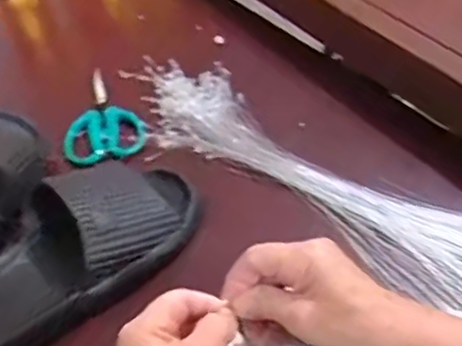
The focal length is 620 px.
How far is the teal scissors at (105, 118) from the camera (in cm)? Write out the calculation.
Edge pixels: (102, 76), (64, 158)
True size across the line of sight ≈ 10.0 cm
Size in the image = √((102 - 64)² + (158 - 76)²) = 90 px
Distance = focal length · true size / size in the image = 620 · 10.0 / 90 = 68.9 cm
